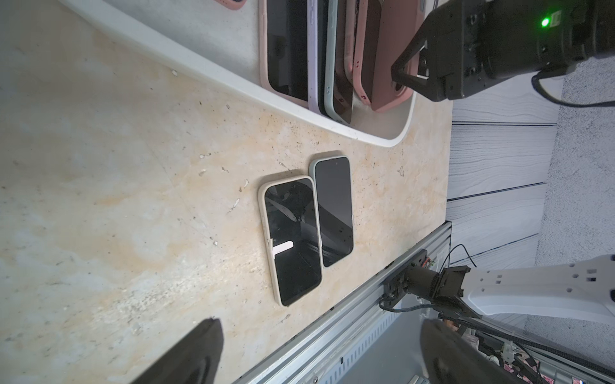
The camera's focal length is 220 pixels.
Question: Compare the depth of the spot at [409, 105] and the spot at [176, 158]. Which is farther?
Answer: I think the spot at [409, 105].

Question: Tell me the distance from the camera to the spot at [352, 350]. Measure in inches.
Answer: 15.3 in or so.

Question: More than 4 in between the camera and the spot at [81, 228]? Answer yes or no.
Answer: yes

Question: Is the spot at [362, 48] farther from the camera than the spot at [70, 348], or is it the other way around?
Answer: The spot at [362, 48], it's more distant.

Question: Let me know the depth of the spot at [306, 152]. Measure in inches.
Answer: Roughly 10.8 in.

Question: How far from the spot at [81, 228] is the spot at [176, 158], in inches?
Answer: Estimated: 3.0 in.

